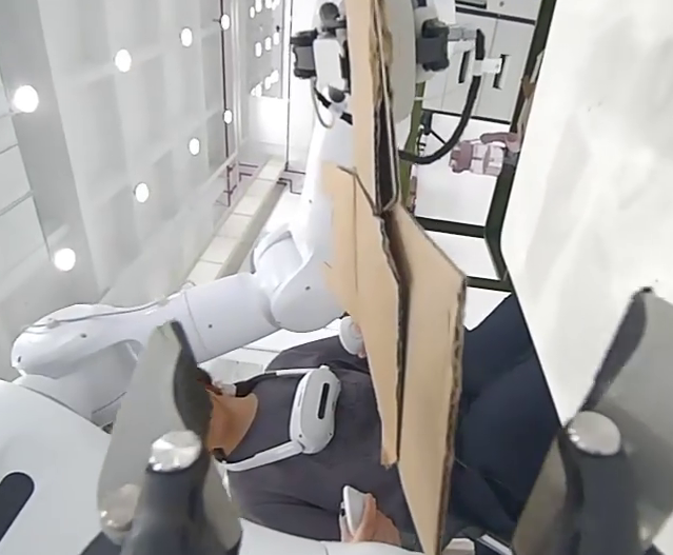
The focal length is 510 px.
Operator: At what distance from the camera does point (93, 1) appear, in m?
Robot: Point (93, 1) sits about 4.608 meters away.
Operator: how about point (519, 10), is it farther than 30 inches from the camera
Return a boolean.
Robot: True
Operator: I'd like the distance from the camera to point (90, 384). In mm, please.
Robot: 562 millimeters, roughly.
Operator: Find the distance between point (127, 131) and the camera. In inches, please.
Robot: It's 207.1 inches away.
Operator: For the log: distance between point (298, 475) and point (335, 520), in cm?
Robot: Close to 10.0 centimeters.
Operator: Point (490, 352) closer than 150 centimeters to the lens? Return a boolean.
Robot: True
